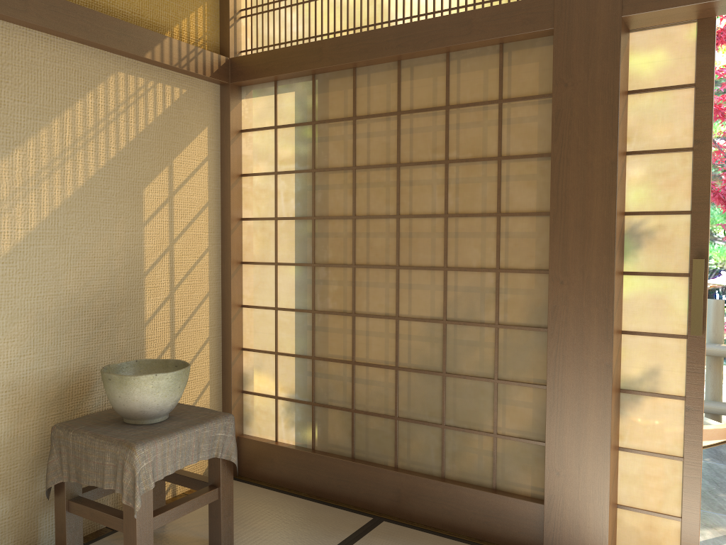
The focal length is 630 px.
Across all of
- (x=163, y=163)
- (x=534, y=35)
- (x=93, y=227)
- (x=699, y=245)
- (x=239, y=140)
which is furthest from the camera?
(x=239, y=140)

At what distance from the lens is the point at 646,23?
250 centimetres

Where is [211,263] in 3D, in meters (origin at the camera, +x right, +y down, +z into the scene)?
(-0.85, -0.05, 3.52)

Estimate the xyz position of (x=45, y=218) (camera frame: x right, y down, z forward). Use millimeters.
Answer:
(-1356, -231, 2682)

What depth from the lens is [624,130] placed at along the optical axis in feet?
8.43

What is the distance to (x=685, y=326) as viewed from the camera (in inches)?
99.8

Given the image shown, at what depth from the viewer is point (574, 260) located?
2.56 meters

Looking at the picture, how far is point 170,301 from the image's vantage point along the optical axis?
3279 mm

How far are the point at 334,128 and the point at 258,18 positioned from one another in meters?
0.83

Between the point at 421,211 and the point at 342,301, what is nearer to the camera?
the point at 421,211

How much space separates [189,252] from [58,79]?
1.05 meters

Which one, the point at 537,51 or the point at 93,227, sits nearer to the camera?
the point at 537,51

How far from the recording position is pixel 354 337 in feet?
10.6

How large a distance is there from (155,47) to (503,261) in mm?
1960

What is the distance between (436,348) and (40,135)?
198 cm

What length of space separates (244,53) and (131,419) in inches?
82.5

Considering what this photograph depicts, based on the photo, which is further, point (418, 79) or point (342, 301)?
point (342, 301)

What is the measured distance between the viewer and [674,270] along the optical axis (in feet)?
8.36

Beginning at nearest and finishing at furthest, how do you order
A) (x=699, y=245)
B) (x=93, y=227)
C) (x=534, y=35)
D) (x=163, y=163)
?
(x=699, y=245) → (x=534, y=35) → (x=93, y=227) → (x=163, y=163)

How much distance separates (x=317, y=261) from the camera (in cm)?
334

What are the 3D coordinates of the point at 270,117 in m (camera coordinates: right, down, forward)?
(-0.51, -0.86, 3.47)

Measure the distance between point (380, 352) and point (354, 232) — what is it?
622 millimetres

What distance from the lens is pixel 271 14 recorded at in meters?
3.44
